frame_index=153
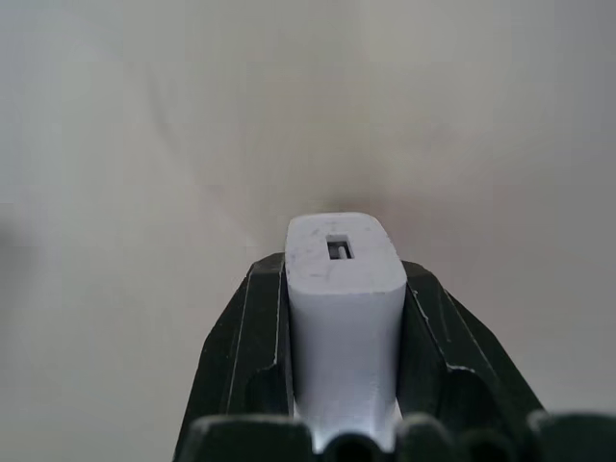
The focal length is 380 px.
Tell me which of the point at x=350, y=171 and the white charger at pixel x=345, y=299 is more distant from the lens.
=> the point at x=350, y=171
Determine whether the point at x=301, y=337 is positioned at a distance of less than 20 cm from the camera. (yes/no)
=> yes
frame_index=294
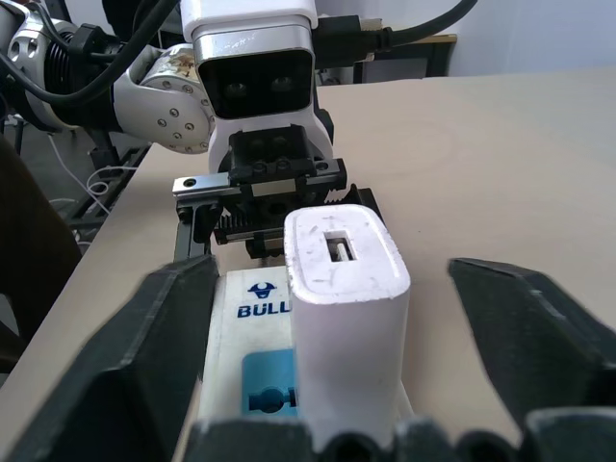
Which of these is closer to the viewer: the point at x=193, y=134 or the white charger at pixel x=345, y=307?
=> the white charger at pixel x=345, y=307
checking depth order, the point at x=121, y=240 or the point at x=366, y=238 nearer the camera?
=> the point at x=366, y=238
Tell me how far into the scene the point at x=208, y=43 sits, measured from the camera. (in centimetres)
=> approximately 13.2 cm
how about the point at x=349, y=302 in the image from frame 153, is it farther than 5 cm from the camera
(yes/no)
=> yes
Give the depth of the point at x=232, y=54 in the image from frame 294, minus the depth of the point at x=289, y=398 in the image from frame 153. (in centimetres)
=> 6.4 cm
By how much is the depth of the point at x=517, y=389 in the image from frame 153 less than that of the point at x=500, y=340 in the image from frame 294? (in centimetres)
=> 2.0 cm
